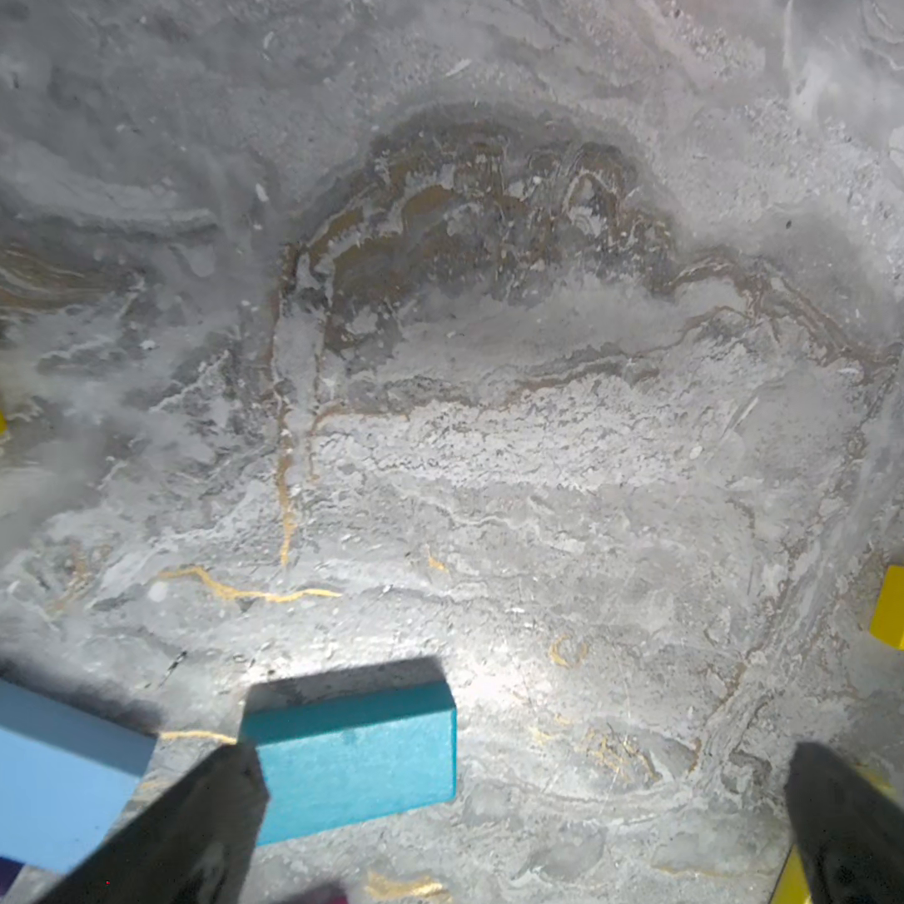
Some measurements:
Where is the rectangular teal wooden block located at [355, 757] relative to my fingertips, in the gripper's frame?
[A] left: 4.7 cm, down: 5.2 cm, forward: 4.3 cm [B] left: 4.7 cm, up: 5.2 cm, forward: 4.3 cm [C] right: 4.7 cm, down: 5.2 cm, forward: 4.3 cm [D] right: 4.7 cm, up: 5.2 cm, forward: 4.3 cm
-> [A] left: 4.7 cm, down: 5.2 cm, forward: 4.3 cm
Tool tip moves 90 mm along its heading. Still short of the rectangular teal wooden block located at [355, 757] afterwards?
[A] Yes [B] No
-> [B] No
